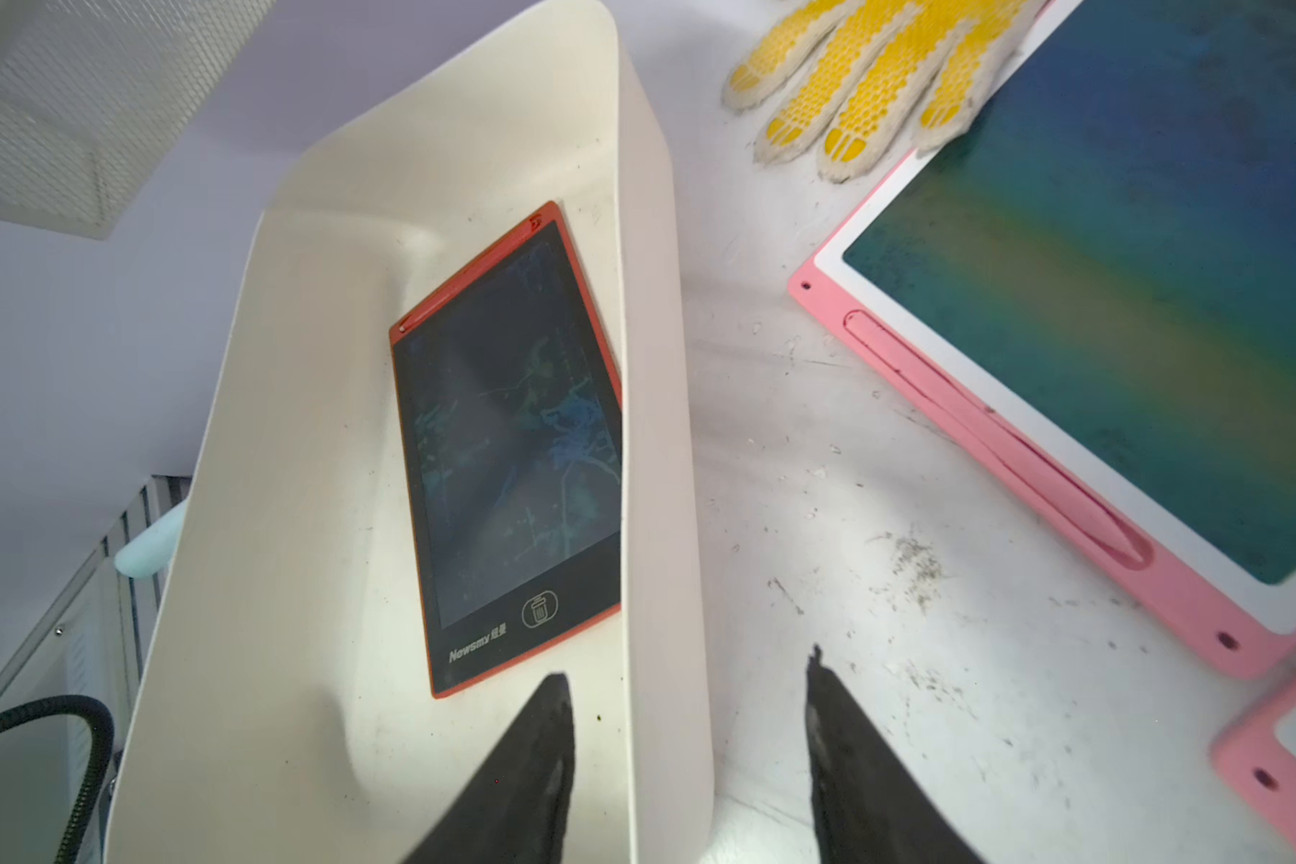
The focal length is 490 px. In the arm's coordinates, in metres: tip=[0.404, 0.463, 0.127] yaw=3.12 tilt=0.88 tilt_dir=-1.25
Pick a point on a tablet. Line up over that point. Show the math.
Tablet: pixel (506, 379)
Going straight down, the gripper lands at: (788, 658)
Offset right in the picture ≈ -0.140 m
Offset up in the picture ≈ 0.124 m
Picture right, in the arm's axes = (cos(yaw), sin(yaw)) = (cos(3.12), sin(3.12)) = (-1.000, 0.022)
Picture up, in the arm's axes = (-sin(yaw), cos(yaw)) = (-0.022, -1.000)
Move = offset right · picture right + offset up · picture up = -0.140 · (-1.000, 0.022) + 0.124 · (-0.022, -1.000) = (0.137, -0.127) m
New position = tip + move = (0.404, 0.463) + (0.137, -0.127) = (0.541, 0.336) m
Length of the move = √(0.137² + (-0.127)²) = 0.187 m
Lined up already (within 0.02 m)? 0.187 ≥ 0.02, so no
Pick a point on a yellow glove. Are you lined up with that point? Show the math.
Yellow glove: pixel (904, 49)
Going straight down, the gripper lands at: (788, 658)
Offset right in the picture ≈ 0.074 m
Offset up in the picture ≈ 0.241 m
Picture right, in the arm's axes = (cos(yaw), sin(yaw)) = (cos(3.12), sin(3.12)) = (-1.000, 0.022)
Picture up, in the arm's axes = (-sin(yaw), cos(yaw)) = (-0.022, -1.000)
Move = offset right · picture right + offset up · picture up = 0.074 · (-1.000, 0.022) + 0.241 · (-0.022, -1.000) = (-0.079, -0.239) m
New position = tip + move = (0.404, 0.463) + (-0.079, -0.239) = (0.325, 0.224) m
Length of the move = √((-0.079)² + (-0.239)²) = 0.252 m
Lined up (within 0.02 m)? 0.252 ≥ 0.02, so no
